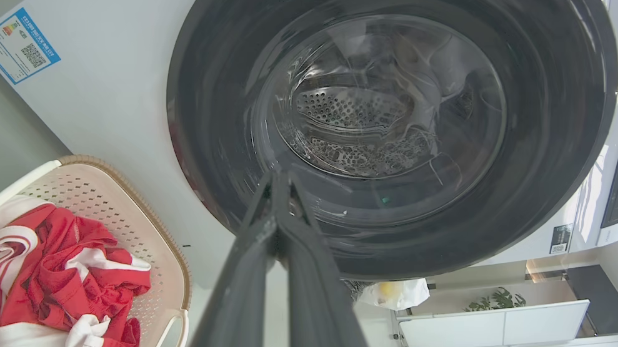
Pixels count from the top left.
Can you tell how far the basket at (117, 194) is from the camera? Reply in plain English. The distance between the camera and the basket at (117, 194) comes out to 406 mm.
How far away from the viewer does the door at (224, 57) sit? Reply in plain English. The door at (224, 57) sits 323 mm from the camera.
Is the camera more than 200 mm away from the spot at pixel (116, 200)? Yes.
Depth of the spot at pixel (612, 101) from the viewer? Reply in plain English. The spot at pixel (612, 101) sits 301 mm from the camera.
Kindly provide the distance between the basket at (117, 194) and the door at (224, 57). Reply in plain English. The distance of the basket at (117, 194) from the door at (224, 57) is about 253 mm.
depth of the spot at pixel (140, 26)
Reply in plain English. Looking through the camera, the spot at pixel (140, 26) is about 321 mm away.
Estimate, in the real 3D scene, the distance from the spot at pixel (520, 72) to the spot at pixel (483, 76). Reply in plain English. The 3D distance between the spot at pixel (520, 72) and the spot at pixel (483, 76) comes to 31 mm.
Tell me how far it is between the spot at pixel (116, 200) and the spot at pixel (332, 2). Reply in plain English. A string stretched from the spot at pixel (116, 200) to the spot at pixel (332, 2) would measure 382 mm.
